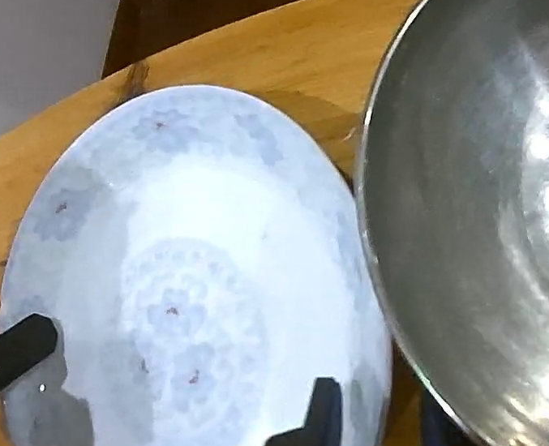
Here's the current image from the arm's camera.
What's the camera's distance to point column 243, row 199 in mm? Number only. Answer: 166
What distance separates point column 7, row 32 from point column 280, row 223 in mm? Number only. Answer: 1136
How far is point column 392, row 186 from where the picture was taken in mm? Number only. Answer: 88
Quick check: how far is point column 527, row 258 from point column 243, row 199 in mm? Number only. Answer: 96
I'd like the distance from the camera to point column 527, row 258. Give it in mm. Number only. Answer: 96
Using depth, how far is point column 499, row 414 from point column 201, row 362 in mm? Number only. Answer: 114
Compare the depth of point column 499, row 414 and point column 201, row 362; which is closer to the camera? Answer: point column 499, row 414
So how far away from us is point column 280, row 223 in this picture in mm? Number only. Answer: 156
